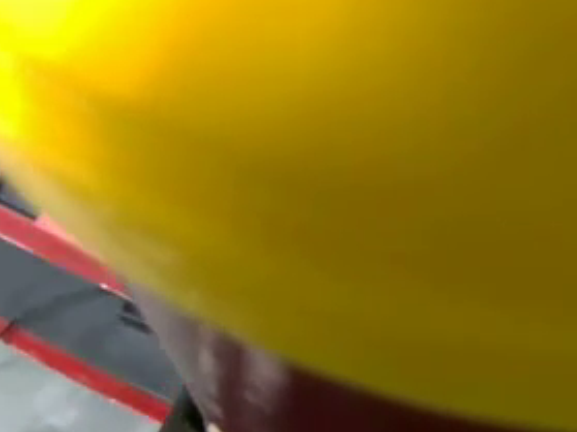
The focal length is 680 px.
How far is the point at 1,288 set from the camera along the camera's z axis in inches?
48.88

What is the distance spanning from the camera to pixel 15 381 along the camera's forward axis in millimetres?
1265

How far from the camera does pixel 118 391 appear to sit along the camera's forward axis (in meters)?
1.151

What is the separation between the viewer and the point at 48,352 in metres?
1.189
